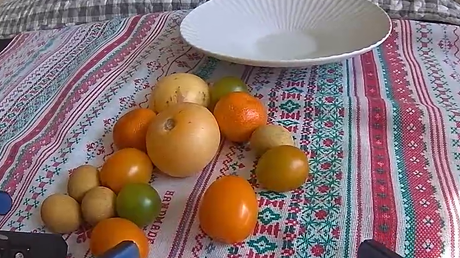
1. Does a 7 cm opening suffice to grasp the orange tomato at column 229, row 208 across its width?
Yes.
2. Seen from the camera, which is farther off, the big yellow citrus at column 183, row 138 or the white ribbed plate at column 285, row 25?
The white ribbed plate.
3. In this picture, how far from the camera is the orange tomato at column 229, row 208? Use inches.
Around 6.9 in.
